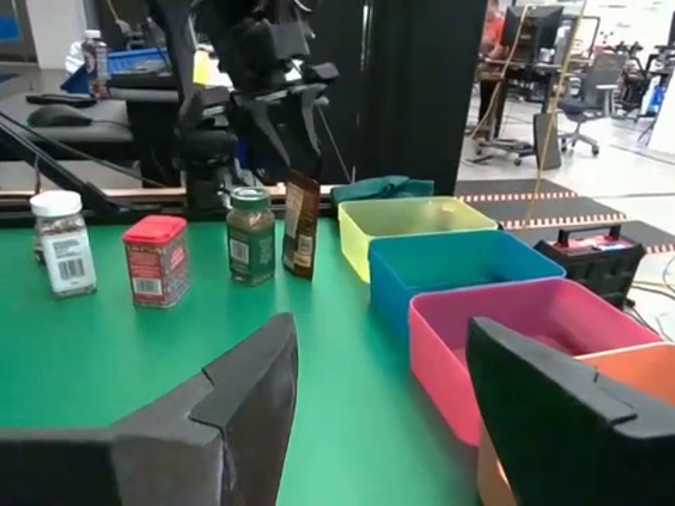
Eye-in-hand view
<question>Camera distance of the surface at (422, 420) (cm)? A rough figure will do.</question>
<answer>That's 37 centimetres.</answer>
<question>I'd like the distance from the camera to the surface at (429, 130). Use cm. A rough figure will do.</question>
<answer>The depth is 223 centimetres.</answer>
<question>What depth would a depth sensor at the camera report for the surface at (491, 343) (cm)? A rough figure will do.</question>
<answer>I'd estimate 9 centimetres.</answer>
<question>Tell me how far into the scene the surface at (336, 456) sits, measured from the camera. Use cm. A rough figure will do.</question>
<answer>The surface at (336, 456) sits about 33 centimetres away.</answer>
<question>Which one's nearer, the surface at (647, 41) or the surface at (650, 294)?</question>
<answer>The surface at (650, 294), it seems.</answer>
